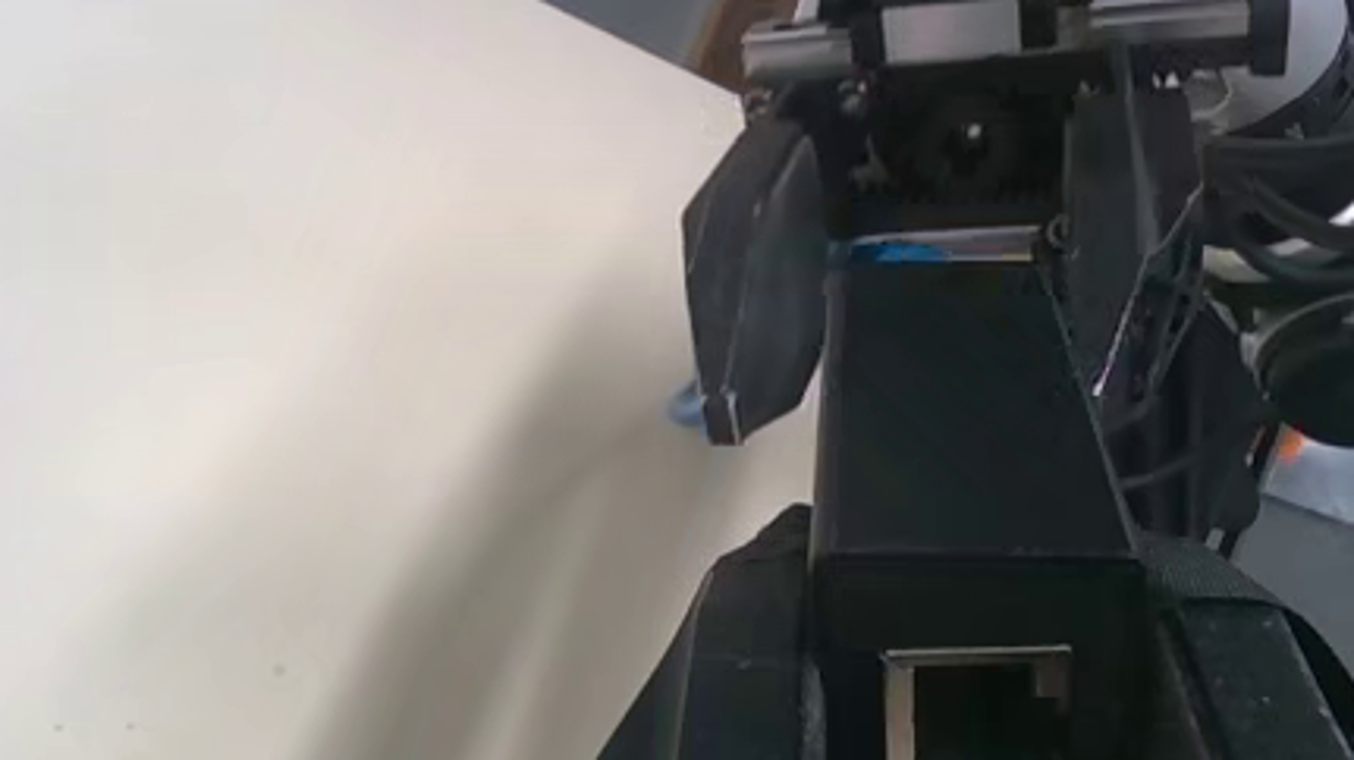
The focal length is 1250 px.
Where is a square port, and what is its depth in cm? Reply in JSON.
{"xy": [972, 714], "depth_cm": 7.8}
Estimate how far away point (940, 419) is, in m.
0.091
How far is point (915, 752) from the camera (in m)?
0.079
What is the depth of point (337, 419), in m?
0.289
